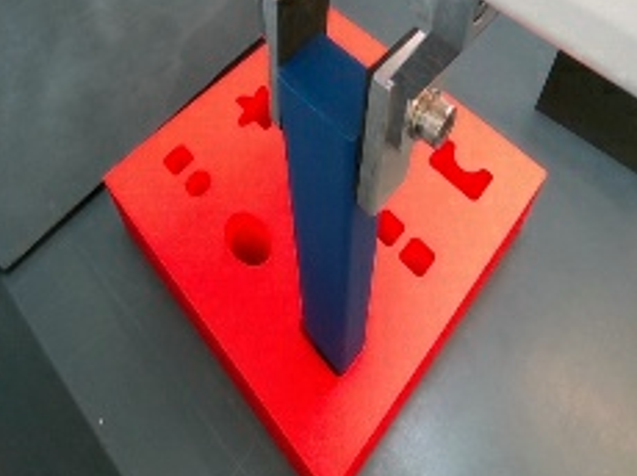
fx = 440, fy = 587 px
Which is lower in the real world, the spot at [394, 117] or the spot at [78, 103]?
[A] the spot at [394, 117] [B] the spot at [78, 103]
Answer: [B] the spot at [78, 103]
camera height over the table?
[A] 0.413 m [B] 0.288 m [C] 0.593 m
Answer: [B] 0.288 m
